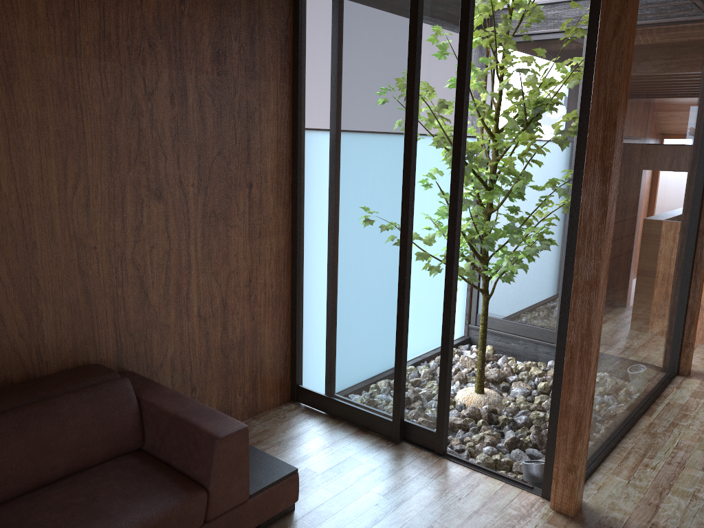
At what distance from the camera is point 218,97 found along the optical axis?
9.25 ft

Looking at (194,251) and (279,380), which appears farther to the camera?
(279,380)

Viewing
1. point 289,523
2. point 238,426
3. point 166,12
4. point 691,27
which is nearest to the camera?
point 238,426

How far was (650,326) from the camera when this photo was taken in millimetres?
3404

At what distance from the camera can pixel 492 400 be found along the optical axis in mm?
3866

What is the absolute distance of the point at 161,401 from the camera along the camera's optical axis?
2351 mm

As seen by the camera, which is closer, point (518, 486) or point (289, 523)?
point (289, 523)

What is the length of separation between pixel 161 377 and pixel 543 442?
2.04 meters

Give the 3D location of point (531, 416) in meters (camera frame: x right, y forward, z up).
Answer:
(1.03, 3.68, -0.90)

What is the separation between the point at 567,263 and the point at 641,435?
1383 millimetres

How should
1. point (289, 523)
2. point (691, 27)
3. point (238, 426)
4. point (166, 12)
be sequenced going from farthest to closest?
1. point (691, 27)
2. point (166, 12)
3. point (289, 523)
4. point (238, 426)

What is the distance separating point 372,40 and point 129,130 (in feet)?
3.82

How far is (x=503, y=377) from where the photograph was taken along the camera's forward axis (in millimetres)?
4279

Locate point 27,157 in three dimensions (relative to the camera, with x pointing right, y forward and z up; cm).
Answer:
(-122, 221, 40)

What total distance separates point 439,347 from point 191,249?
1248 millimetres

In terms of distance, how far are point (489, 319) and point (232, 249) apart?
8.66ft

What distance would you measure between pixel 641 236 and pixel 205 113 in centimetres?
216

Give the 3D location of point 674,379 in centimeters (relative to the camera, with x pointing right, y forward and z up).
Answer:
(206, 402, -74)

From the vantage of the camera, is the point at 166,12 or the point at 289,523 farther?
the point at 166,12

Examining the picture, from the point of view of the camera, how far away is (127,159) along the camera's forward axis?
2.52m

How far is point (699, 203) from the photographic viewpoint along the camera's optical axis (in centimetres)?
385

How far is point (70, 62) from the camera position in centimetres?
228

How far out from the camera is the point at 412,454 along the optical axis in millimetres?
2954
